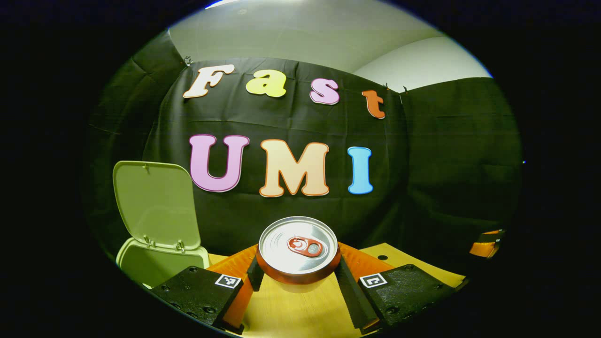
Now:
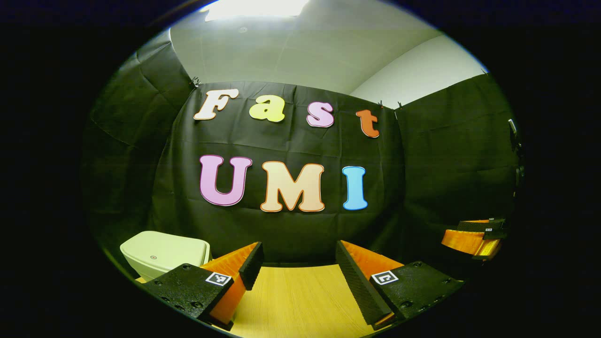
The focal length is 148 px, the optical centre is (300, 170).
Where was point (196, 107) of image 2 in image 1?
[187, 85]
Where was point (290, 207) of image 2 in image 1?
[292, 191]
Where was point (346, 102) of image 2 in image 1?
[351, 80]
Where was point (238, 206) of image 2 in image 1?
[234, 192]
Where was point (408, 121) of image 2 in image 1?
[414, 106]
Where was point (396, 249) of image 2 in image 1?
[396, 238]
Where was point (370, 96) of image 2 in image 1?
[374, 78]
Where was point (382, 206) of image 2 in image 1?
[387, 190]
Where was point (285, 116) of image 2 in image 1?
[287, 91]
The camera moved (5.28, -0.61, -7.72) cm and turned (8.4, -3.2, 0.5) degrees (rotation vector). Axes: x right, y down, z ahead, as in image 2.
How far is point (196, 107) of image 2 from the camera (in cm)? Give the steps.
Same point in image 1: (187, 85)
Lens distortion: too large to triangulate
Estimated depth ≈ 74.2 cm
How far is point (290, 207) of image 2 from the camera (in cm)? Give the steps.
Same point in image 1: (292, 191)
Lens distortion: too large to triangulate
Estimated depth ≈ 73.6 cm
